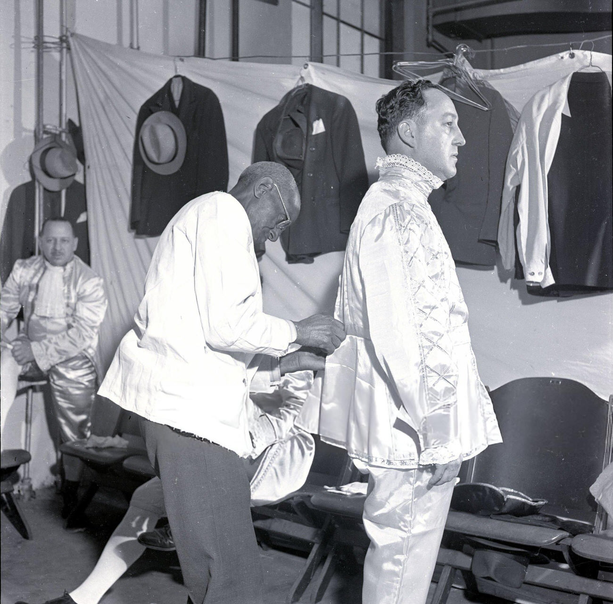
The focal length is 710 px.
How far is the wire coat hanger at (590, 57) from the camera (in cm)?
233.0
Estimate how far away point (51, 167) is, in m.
2.838
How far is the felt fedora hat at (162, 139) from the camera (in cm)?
299.4
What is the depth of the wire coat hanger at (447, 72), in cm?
246.1
